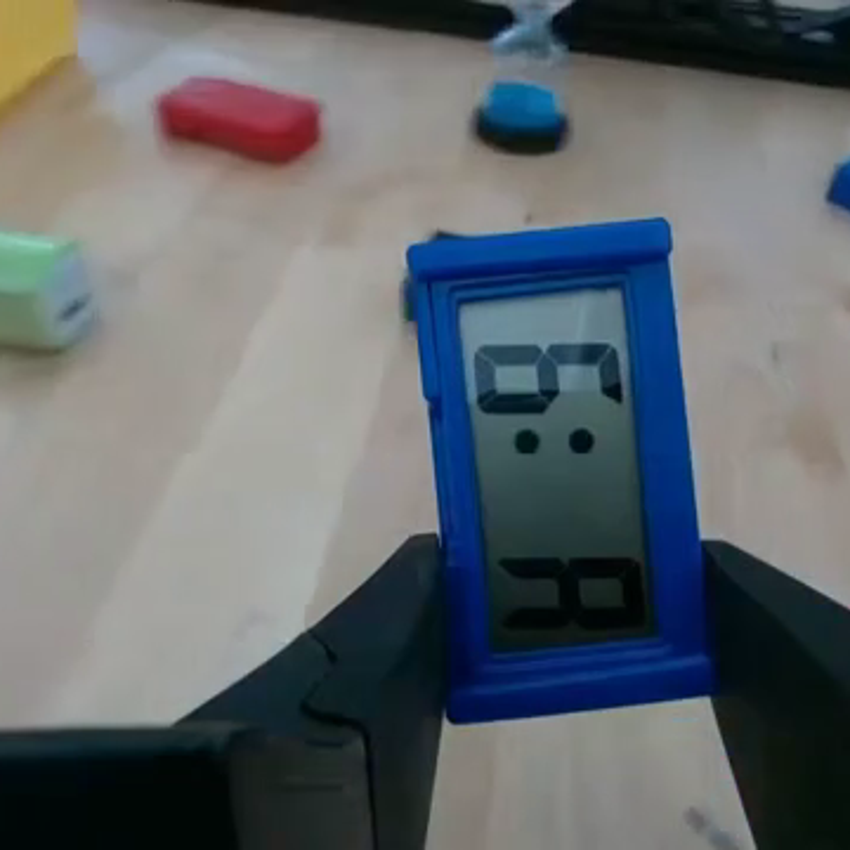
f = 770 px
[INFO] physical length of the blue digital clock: 6.1 cm
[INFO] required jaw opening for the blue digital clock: 3.3 cm
